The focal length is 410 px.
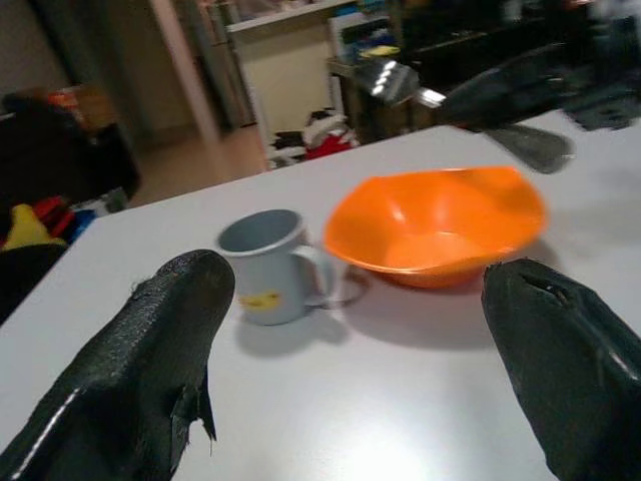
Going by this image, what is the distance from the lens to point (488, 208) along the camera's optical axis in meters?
0.391

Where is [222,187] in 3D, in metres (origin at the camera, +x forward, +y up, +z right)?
(0.754, 0.097, -0.188)

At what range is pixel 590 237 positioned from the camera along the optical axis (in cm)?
37.7

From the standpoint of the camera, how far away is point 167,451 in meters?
0.069

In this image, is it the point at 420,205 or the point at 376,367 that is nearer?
the point at 376,367

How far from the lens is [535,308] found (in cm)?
7.9

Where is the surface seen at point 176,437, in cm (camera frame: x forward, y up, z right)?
(7.2, -3.5, -2.6)

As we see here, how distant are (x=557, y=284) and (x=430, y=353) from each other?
237 millimetres

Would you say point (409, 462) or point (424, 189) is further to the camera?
point (424, 189)

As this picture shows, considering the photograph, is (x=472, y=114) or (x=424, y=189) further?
(x=424, y=189)

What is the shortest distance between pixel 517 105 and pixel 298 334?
9.24 inches

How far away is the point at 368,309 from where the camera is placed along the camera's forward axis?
35.5cm

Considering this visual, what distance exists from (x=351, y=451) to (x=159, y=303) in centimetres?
21.8

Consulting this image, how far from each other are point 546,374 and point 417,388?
0.215 metres

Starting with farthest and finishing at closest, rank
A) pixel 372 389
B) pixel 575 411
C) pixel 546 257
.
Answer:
pixel 546 257 > pixel 372 389 > pixel 575 411

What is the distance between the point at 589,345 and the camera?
6.4cm

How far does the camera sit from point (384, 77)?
294mm

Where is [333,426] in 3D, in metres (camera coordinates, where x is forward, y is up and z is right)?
(0.266, -0.121, 0.005)

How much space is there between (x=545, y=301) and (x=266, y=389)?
264 mm

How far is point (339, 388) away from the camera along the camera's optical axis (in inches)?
11.50

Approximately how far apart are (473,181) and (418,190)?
0.056 m

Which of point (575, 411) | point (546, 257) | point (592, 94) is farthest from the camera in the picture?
point (546, 257)

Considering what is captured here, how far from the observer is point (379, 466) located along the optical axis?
23.7 centimetres
